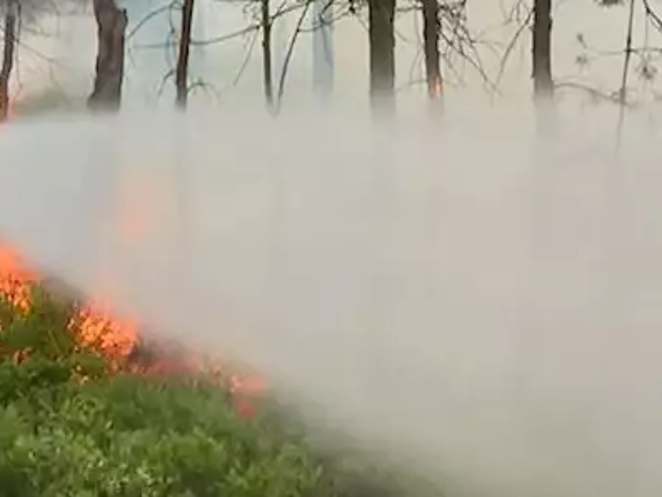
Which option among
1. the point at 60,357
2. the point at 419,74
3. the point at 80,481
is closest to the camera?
the point at 80,481

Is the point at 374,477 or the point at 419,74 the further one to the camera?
the point at 419,74

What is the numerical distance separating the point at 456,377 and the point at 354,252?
972mm

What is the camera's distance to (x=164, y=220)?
8670mm

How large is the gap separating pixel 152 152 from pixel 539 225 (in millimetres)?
2538

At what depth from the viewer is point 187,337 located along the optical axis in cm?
802

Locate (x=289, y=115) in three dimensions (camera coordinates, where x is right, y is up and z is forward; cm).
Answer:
(-27, 84, 922)

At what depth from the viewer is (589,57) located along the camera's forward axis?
8.64 metres

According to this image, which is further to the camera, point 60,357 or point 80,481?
point 60,357

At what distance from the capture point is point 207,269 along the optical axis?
28.1ft

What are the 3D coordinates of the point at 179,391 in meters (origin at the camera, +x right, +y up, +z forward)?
(-0.75, -0.70, 7.20)

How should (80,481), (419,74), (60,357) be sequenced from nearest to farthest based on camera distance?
(80,481) → (60,357) → (419,74)

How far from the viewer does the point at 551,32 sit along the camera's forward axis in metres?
8.49

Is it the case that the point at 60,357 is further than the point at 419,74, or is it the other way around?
the point at 419,74

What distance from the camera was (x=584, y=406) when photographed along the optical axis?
23.9 feet

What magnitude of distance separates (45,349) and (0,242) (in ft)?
3.89

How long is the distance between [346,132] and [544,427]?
7.82 feet

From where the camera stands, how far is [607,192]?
827cm

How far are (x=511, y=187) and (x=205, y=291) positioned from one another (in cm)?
186

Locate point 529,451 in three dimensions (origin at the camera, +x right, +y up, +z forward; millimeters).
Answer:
(916, -942, 7051)

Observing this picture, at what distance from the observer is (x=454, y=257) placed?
8203mm

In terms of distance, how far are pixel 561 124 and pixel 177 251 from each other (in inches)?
92.0

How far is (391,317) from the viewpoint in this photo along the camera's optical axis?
319 inches
